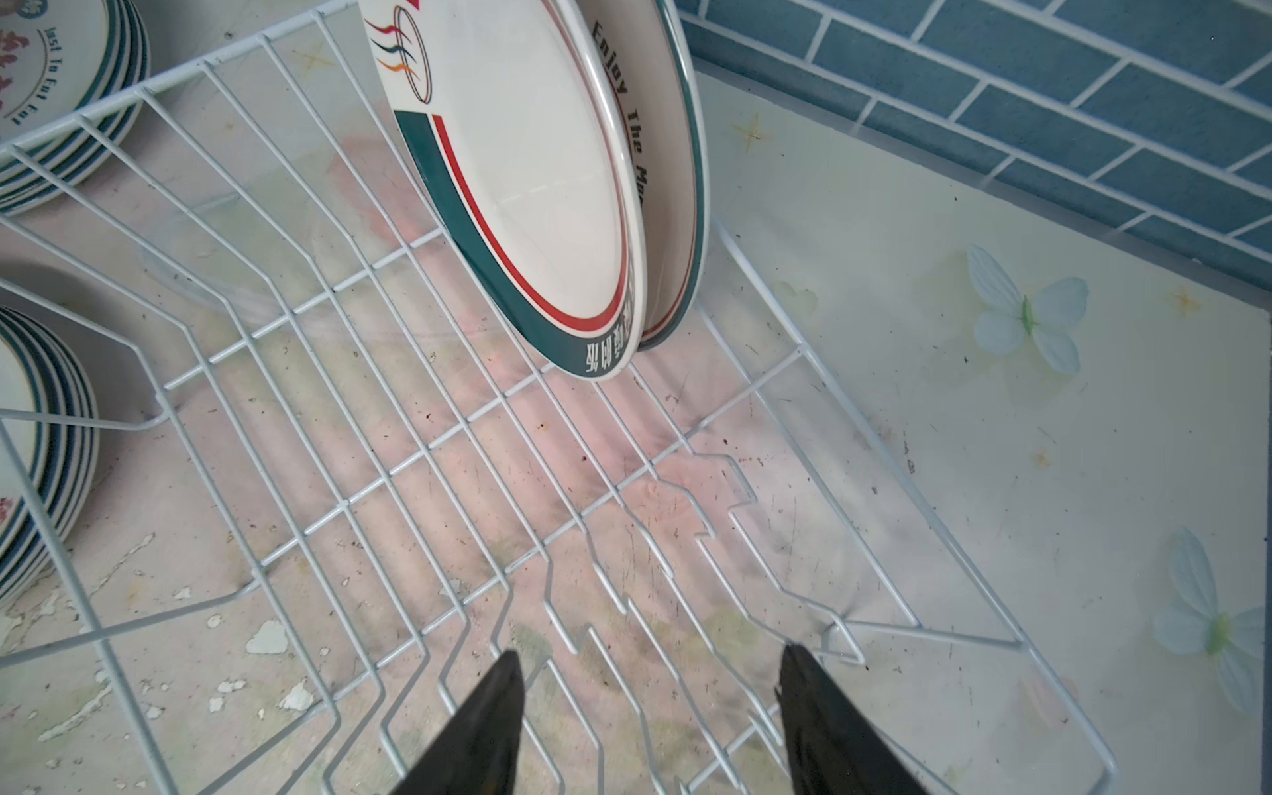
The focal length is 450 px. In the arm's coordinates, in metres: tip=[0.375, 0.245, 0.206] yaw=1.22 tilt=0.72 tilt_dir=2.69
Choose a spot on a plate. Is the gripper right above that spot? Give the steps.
Plate: pixel (501, 97)
Going straight down, the gripper lands at: (615, 583)
Error right in the picture ≈ -0.059 m
Error up in the picture ≈ 0.212 m
Picture right, in the arm's axes = (cos(yaw), sin(yaw)) = (cos(1.22), sin(1.22)) = (0.344, 0.939)
Picture up, in the arm's axes = (-sin(yaw), cos(yaw)) = (-0.939, 0.344)
Move = error right × picture right + error up × picture up = -0.059 × (0.344, 0.939) + 0.212 × (-0.939, 0.344) = (-0.219, 0.018) m
New position = tip + move = (0.375, 0.245) + (-0.219, 0.018) = (0.156, 0.263) m
Length of the move = √((-0.219)² + 0.018²) = 0.220 m
Lined up (within 0.02 m)? 0.220 ≥ 0.02, so no
